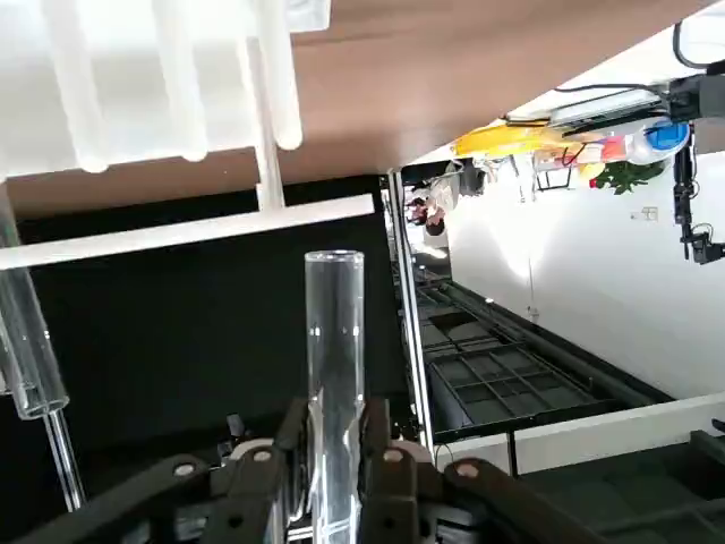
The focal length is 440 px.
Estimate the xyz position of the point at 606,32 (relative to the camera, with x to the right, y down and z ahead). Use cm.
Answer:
(16.7, -17.0, 30.0)

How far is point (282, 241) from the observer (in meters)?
1.40

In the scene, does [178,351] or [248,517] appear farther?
[178,351]

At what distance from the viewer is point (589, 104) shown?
0.60 meters

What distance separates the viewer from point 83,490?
4.478 feet

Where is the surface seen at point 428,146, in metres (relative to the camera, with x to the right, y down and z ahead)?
(0.126, -0.257, 0.861)

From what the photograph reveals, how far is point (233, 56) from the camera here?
0.17 metres

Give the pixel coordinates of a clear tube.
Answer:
(335, 375)

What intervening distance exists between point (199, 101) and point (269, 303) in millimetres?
1281

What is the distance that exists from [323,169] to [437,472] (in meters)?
0.99

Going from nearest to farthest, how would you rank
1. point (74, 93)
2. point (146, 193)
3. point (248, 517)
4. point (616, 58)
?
1. point (248, 517)
2. point (74, 93)
3. point (616, 58)
4. point (146, 193)

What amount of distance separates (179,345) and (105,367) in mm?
227

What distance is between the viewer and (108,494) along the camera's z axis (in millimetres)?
95

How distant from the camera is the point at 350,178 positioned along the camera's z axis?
1.40m

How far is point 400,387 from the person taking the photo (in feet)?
4.86

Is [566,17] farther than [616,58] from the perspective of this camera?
No

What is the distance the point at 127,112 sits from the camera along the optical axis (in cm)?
16.6

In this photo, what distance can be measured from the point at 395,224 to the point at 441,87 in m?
0.99
